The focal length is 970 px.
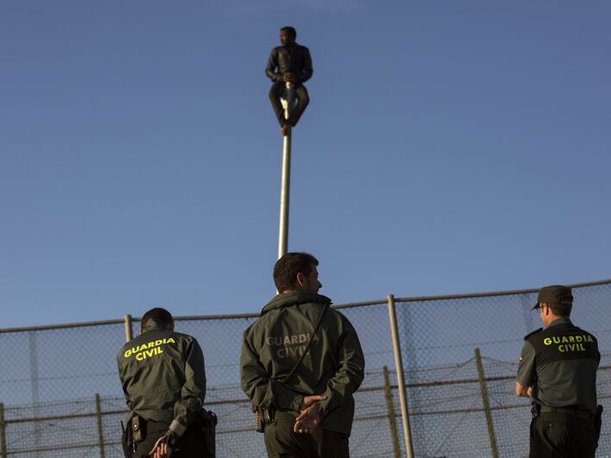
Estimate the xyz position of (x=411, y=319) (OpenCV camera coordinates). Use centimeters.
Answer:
(115, 98, 1062)

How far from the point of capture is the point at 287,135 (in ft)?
34.9

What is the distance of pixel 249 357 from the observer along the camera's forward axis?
553 cm

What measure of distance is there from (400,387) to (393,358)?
318mm

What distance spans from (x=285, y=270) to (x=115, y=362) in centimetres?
480

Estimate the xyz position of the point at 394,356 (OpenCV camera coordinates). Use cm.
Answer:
(96, 137, 1049)

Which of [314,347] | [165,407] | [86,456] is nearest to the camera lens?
[314,347]

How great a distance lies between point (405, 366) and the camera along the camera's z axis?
10.5 meters

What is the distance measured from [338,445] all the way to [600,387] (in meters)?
6.18

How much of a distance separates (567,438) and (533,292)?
161 inches

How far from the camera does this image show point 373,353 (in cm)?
1051

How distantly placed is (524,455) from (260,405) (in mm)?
5852

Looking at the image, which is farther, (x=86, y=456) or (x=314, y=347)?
(x=86, y=456)

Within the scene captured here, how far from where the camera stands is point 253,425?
10238 millimetres

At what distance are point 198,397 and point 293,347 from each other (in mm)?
1470

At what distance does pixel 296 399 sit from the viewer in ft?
17.4

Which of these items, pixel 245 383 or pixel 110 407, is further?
pixel 110 407

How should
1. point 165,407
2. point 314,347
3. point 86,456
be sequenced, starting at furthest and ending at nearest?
point 86,456, point 165,407, point 314,347

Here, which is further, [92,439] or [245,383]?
[92,439]

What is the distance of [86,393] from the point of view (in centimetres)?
980

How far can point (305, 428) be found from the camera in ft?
17.2

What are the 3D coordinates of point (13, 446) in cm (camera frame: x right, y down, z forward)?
(-293, 218, 974)

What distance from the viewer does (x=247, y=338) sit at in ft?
18.5
